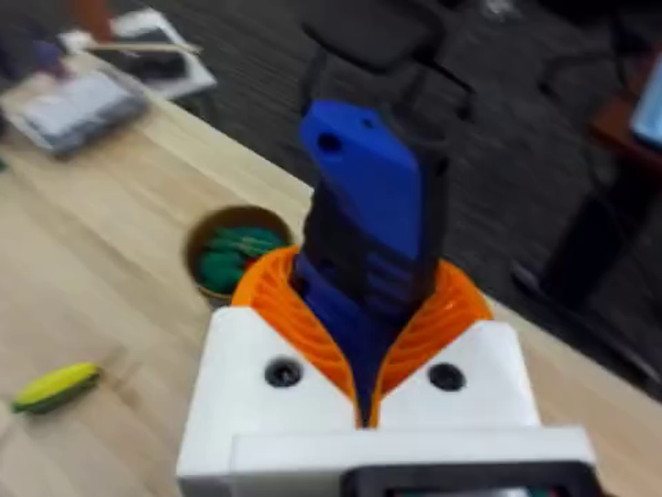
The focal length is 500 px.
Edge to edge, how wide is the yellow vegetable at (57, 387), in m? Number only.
0.039
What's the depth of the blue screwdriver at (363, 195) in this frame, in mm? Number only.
155
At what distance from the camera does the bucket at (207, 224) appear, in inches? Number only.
26.0
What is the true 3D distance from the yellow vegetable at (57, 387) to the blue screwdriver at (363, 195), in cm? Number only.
57.0
